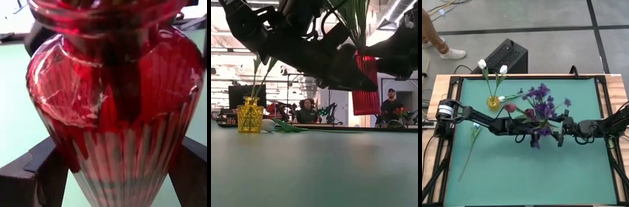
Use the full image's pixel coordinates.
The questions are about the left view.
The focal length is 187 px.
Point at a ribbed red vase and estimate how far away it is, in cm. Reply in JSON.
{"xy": [114, 109], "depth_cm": 5.6}
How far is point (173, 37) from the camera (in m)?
0.064
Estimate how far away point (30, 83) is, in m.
0.067
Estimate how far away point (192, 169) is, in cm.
7.6
